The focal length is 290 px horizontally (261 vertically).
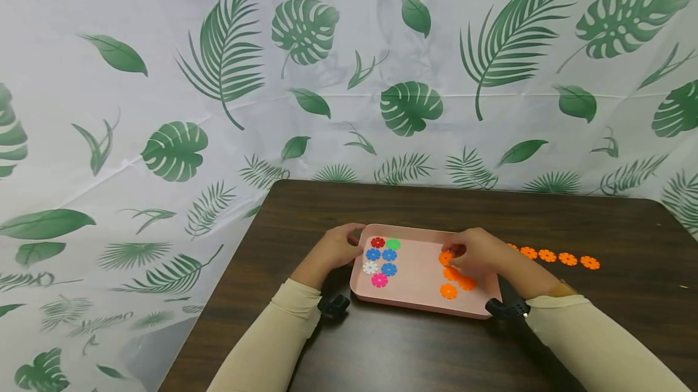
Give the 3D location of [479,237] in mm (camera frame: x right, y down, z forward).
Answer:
(246, 87, 538)

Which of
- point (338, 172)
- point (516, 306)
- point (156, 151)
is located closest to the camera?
point (516, 306)

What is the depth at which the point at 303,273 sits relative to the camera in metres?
0.492

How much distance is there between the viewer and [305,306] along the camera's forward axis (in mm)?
463

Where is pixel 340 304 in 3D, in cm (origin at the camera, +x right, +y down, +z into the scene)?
(-1.5, 21.2, 50.5)

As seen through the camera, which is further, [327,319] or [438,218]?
[438,218]

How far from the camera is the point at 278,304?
454 millimetres

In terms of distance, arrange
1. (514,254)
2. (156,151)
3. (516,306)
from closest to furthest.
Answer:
(516,306) → (514,254) → (156,151)

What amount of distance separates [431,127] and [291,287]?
0.520 metres

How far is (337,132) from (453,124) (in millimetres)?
293

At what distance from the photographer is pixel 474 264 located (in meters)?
0.535

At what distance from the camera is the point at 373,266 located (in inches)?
24.04

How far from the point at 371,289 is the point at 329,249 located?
138 mm

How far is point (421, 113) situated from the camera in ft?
2.233

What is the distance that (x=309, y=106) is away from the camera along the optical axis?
72.1 cm

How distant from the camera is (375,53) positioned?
2.000 ft

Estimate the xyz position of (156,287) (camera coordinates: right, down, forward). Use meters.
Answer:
(-0.514, 0.271, 0.775)

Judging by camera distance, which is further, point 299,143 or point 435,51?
point 299,143

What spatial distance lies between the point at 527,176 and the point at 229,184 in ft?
2.607

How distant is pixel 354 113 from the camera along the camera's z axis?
718mm

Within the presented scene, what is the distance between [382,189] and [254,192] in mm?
369

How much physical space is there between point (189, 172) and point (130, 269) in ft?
1.039
